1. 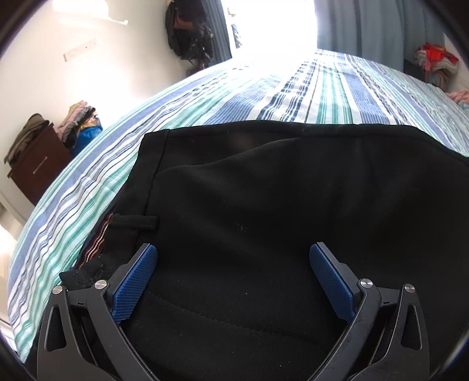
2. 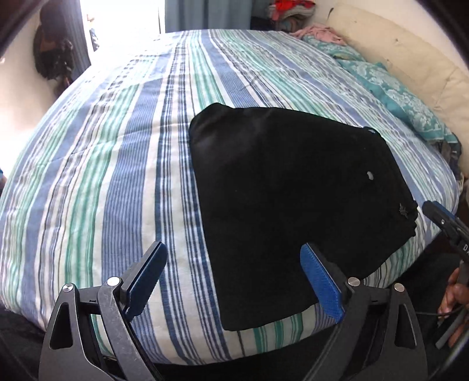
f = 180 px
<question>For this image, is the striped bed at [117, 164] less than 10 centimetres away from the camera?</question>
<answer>no</answer>
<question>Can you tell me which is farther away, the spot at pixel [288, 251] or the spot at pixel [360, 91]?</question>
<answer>the spot at pixel [360, 91]</answer>
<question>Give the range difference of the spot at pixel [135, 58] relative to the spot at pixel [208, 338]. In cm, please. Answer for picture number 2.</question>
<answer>roughly 44.1 centimetres</answer>
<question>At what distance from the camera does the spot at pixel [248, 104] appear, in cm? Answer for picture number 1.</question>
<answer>roughly 23.0 centimetres</answer>
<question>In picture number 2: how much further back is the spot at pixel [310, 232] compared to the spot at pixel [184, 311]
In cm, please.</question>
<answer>roughly 3.2 centimetres</answer>
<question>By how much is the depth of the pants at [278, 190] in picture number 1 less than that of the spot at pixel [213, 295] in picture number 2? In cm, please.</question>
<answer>2.7 centimetres</answer>
